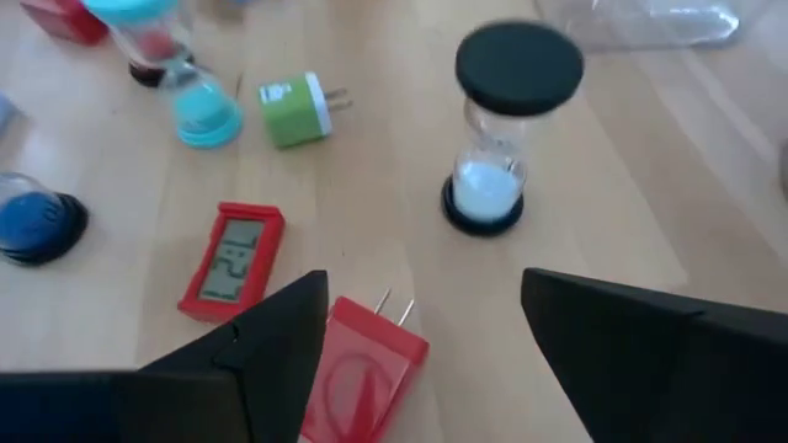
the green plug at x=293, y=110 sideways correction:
0.069 m to the left
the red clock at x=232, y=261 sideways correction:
0.094 m to the left
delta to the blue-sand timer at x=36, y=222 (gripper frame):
0.203 m to the left, 0.021 m down, 0.104 m forward
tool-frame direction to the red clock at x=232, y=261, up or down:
down
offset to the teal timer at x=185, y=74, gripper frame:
0.135 m to the left, 0.053 m up, 0.158 m forward
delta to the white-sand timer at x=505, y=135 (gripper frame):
0.035 m to the right, 0.031 m up, 0.068 m forward
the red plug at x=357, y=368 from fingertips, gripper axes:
0.025 m to the left, 0.059 m down, 0.035 m forward
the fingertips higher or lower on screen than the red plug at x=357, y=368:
higher
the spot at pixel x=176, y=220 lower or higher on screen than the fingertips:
higher
